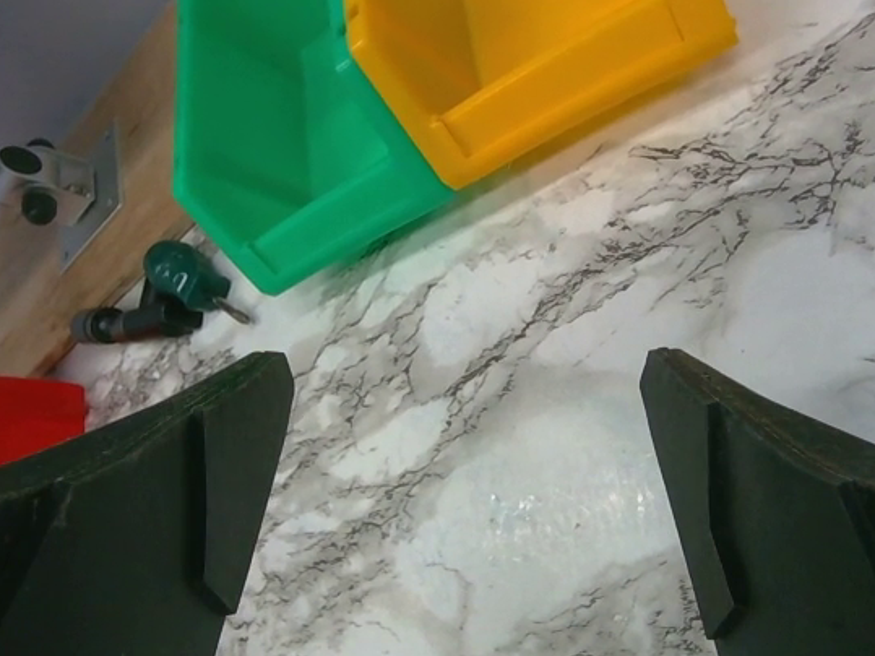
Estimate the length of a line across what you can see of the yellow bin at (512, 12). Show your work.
Real size ~ 13.1 cm
Edge pixels: (349, 42), (726, 12)
Size in pixels = sqrt((726 - 349)**2 + (42 - 12)**2) = 378 px
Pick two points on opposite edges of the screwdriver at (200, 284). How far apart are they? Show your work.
Real size ~ 3.0 cm
Edge pixels: (187, 307), (212, 265)
Size in pixels = sqrt((212 - 187)**2 + (307 - 265)**2) = 49 px
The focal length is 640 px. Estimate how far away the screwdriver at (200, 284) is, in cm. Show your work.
Distance = focal length * real size / size in pixels = 640 * 3.0 / 49 = 39.2 cm
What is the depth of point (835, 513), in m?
0.069
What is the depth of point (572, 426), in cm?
23.7
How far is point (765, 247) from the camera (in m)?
0.211
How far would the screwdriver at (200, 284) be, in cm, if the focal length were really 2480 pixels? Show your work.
Distance = focal length * real size / size in pixels = 2480 * 3.0 / 49 = 151.8 cm
